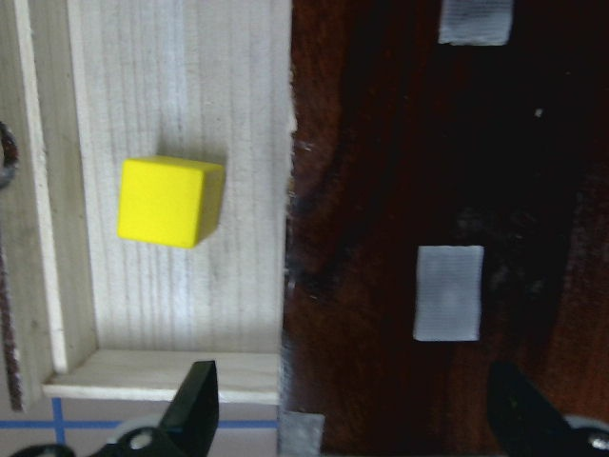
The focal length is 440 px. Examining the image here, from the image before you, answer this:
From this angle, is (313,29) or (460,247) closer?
(313,29)

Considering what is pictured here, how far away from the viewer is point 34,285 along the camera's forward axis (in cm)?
28.1

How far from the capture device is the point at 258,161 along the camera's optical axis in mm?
294

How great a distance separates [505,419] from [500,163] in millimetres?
127

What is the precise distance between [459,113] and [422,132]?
0.020 meters

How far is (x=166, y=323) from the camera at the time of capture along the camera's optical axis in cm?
33.9

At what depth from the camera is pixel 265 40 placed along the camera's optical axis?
27.8 cm

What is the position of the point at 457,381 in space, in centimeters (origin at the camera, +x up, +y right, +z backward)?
(-8.2, 8.1, -23.9)

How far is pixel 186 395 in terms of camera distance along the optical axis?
124 mm

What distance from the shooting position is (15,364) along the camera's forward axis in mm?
270

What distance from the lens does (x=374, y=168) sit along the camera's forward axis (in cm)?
21.4

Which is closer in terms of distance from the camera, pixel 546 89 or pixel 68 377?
pixel 546 89

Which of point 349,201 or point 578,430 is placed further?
point 349,201

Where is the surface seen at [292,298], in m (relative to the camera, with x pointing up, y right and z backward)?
(-0.035, -0.007, -0.227)

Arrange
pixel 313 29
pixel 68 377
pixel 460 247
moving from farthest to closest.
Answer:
1. pixel 68 377
2. pixel 460 247
3. pixel 313 29

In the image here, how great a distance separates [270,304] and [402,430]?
0.129m

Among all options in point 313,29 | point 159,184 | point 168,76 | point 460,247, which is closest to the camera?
point 313,29

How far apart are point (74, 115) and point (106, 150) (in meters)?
0.030

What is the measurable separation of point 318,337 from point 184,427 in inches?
4.91

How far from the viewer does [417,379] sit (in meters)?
0.238

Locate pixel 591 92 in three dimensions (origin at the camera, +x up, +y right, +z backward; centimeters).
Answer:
(6.6, 13.6, -21.0)

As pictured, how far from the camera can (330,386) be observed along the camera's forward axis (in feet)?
0.782

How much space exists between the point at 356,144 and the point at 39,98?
191 mm
